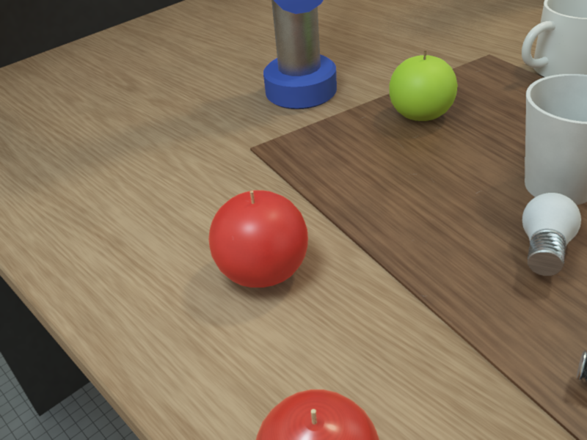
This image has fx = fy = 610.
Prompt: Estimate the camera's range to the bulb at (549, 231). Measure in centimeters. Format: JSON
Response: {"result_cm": 45.9}

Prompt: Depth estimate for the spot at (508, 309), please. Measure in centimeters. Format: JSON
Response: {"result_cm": 44.7}

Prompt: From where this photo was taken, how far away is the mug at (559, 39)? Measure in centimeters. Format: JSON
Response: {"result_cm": 68.0}

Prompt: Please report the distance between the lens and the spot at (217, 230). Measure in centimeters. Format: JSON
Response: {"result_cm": 45.4}

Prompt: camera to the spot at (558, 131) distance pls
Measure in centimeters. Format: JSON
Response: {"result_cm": 48.3}

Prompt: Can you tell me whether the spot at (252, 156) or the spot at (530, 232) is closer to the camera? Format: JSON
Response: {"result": "spot at (530, 232)"}

